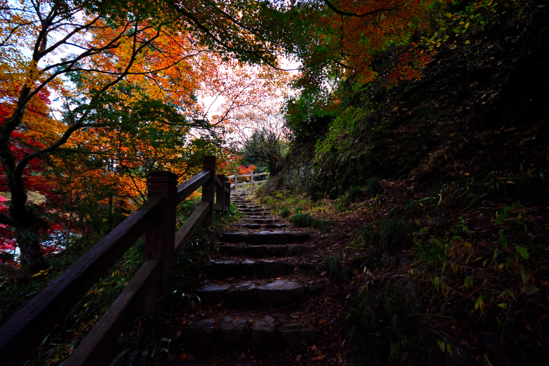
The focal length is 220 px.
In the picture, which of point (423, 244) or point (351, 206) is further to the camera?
point (351, 206)

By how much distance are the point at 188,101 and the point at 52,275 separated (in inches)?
218

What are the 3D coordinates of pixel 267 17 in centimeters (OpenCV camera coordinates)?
(-12, -287, 379)

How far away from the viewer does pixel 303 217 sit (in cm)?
528

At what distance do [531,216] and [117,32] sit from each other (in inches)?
360

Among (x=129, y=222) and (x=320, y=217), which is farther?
(x=320, y=217)

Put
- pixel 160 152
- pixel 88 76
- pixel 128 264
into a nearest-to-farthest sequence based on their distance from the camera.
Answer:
1. pixel 128 264
2. pixel 160 152
3. pixel 88 76

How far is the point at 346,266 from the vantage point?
276 centimetres

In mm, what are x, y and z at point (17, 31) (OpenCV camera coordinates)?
(-6093, -3583, 5199)

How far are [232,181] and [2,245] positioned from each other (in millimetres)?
11787

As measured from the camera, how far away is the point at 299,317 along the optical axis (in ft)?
7.70

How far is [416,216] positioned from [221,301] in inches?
111

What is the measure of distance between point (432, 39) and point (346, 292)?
5.05 metres

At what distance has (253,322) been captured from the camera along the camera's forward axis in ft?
7.37

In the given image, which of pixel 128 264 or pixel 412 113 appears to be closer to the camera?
pixel 128 264

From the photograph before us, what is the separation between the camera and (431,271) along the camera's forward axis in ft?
6.60

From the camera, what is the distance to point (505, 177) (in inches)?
103

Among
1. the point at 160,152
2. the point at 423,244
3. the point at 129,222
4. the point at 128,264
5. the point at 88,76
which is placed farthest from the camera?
the point at 88,76

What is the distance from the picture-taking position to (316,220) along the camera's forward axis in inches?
188

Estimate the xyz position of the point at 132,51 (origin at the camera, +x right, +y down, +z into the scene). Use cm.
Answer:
(-372, -345, 573)

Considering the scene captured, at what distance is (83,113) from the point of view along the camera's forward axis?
15.1 ft

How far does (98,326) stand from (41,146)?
277 inches

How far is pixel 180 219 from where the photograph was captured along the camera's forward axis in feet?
16.3
